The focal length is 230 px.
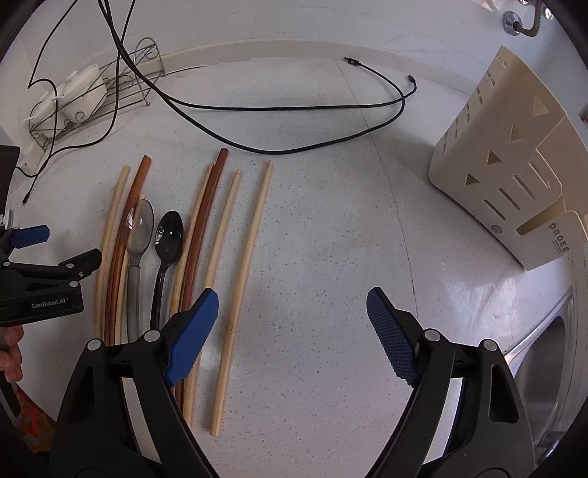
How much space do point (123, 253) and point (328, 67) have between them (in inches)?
14.74

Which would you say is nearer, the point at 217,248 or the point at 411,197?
the point at 217,248

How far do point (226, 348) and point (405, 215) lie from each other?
0.189 metres

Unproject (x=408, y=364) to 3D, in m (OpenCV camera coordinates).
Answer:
(0.043, 0.049, 0.065)

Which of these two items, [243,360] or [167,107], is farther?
[167,107]

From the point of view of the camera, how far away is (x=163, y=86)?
26.3 cm

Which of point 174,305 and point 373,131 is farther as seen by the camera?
point 373,131

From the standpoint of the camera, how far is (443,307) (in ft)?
0.532

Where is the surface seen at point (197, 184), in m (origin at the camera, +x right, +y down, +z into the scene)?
(-0.089, -0.045, 0.195)

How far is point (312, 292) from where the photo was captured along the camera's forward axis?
16.4 cm

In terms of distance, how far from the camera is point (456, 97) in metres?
0.305

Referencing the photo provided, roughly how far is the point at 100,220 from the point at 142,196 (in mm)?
62

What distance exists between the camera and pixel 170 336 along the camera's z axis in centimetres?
7.1

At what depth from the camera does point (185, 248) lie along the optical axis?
16.7 cm

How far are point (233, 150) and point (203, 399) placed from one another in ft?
0.741

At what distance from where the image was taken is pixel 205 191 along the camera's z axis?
7.40 inches

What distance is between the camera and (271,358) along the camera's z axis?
5.69 inches
